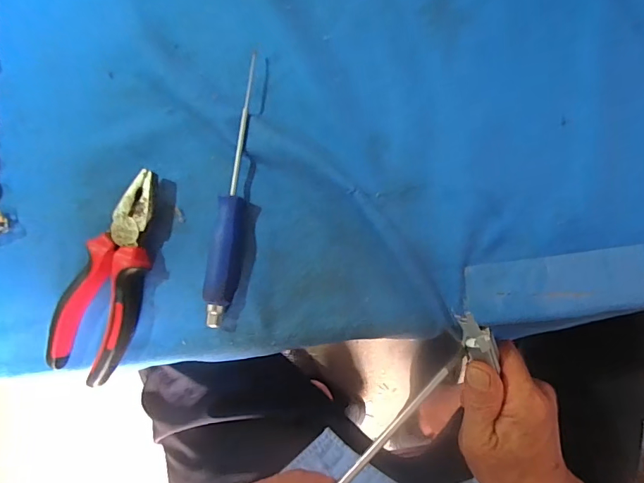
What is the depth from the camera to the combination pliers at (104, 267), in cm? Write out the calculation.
Opposite edges: (153, 172), (58, 370)
True size across the view ~ 15.9 cm
Size in the image = sqrt((153 - 58)**2 + (370 - 172)**2) = 220 px
Focal length ~ 430 px
Distance from the camera = focal length * true size / size in the image = 430 * 15.9 / 220 = 31.1 cm
